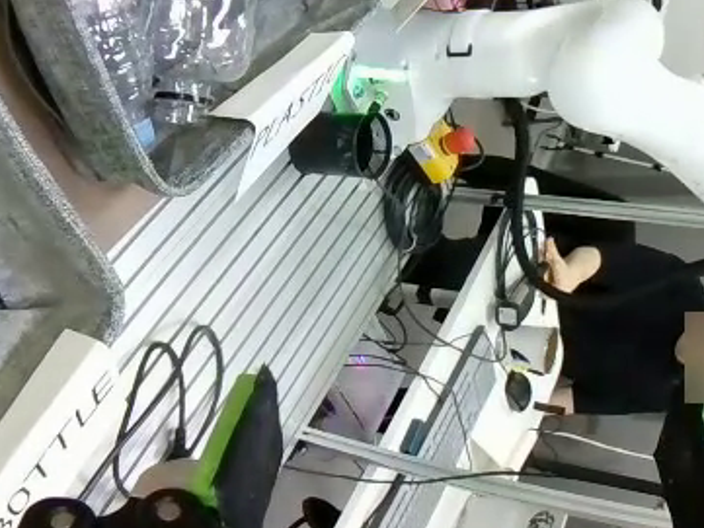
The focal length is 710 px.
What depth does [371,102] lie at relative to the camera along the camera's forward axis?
2.788 feet

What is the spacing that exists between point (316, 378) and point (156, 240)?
1.054 feet

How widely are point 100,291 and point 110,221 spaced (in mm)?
155

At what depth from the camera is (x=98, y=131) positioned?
446mm

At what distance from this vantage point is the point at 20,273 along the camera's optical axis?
16.56 inches

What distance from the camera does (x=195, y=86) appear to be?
536mm

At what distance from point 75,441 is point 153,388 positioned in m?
0.252

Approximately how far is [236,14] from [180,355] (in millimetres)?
323

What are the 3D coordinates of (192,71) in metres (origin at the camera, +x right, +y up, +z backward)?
(-0.128, 0.151, -0.534)

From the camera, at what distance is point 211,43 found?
545mm

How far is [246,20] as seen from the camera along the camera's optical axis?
22.05 inches

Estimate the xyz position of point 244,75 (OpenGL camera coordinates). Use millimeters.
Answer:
(-91, 157, -574)

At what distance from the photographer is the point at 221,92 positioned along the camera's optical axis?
1.838 feet

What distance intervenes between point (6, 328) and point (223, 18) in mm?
296

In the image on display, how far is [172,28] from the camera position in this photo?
0.519 m

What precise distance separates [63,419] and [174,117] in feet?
0.816

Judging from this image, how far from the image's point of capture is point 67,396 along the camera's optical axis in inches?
14.64

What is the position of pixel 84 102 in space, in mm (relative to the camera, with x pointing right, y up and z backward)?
(-175, 103, -430)
